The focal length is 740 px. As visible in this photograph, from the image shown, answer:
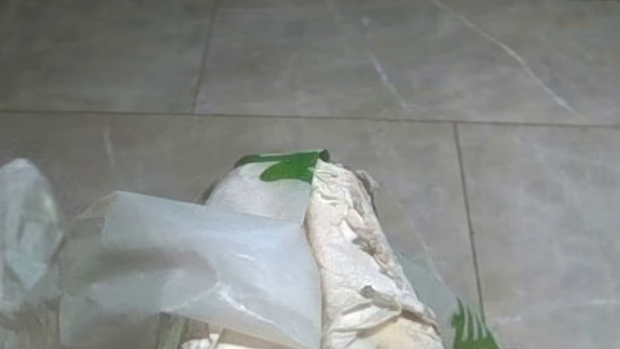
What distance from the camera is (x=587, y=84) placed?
4.111 ft

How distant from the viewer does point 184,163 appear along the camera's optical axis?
1.097 metres

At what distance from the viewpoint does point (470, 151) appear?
112.8 centimetres

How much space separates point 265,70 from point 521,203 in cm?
47.2

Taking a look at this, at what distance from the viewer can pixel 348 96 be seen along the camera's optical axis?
1219 mm

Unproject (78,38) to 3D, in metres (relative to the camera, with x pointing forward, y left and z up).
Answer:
(1.329, 0.422, 0.246)

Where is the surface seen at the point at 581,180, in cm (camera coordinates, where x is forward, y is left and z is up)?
(109.3, -37.8, -1.0)

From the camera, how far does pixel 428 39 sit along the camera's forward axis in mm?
1335

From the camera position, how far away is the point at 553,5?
1.418 metres

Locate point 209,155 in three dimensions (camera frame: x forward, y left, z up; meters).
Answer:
(1.111, 0.153, 0.028)

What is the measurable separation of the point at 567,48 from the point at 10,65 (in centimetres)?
95.4

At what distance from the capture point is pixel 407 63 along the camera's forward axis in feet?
4.212

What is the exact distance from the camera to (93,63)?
127.1 cm

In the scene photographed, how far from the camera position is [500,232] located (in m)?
1.015

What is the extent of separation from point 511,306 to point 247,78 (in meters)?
0.573

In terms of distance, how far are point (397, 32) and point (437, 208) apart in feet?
1.402

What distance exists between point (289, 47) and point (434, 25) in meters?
0.261
